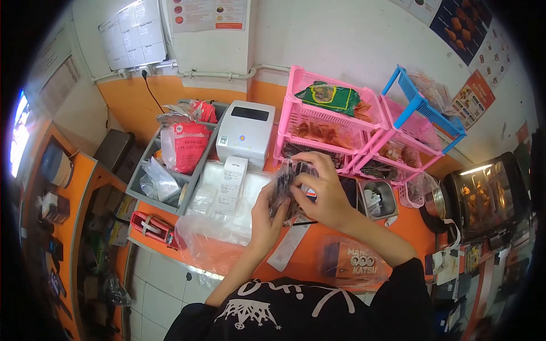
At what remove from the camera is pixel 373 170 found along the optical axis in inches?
25.81

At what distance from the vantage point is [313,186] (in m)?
0.27

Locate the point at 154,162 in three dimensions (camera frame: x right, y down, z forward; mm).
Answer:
(-402, -26, 492)

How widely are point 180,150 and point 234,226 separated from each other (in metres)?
0.30

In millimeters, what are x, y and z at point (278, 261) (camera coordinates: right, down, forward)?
(15, 284, 492)

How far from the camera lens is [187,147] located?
0.49 meters

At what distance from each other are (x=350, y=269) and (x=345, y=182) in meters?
0.35

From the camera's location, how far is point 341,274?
414 millimetres

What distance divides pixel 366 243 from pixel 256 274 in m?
0.33

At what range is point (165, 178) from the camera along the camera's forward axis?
521 mm

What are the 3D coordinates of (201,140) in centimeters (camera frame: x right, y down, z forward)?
(-24.2, -10.0, 54.8)

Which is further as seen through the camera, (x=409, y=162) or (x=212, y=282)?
(x=409, y=162)

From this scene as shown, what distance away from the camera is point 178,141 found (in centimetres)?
47.0

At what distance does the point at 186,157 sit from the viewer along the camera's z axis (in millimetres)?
502

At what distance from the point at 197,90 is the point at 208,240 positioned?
0.66 m

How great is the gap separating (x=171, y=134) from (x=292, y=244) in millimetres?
530

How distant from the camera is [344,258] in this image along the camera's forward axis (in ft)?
1.44

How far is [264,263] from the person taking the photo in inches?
19.83

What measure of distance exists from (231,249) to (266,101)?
2.272ft
